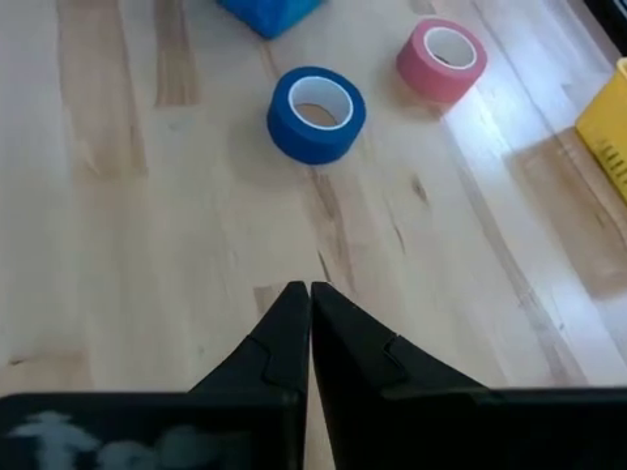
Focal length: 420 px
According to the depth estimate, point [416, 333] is 25.1 centimeters from the camera.
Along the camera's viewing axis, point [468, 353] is 25.5 centimeters out.
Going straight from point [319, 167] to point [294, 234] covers 5.2 centimeters.
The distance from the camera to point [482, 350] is 25.8 centimeters.
